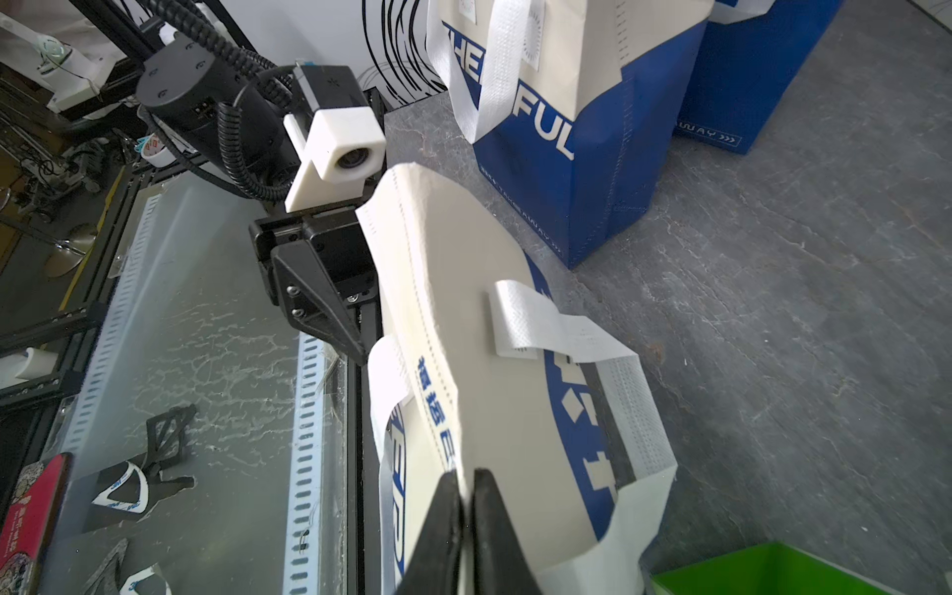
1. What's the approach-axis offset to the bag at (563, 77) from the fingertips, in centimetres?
17.5 centimetres.
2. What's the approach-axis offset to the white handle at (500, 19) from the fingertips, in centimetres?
18.9 centimetres.
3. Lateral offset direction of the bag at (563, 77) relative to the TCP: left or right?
Right.
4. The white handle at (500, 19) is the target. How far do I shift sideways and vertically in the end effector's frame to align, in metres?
Right: 0.019 metres / up: 0.138 metres.
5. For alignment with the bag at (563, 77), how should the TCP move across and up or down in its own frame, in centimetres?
Right: 5.7 centimetres / up: 10.9 centimetres.
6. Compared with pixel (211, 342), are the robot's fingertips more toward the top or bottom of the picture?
Bottom.
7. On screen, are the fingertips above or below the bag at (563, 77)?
Below.
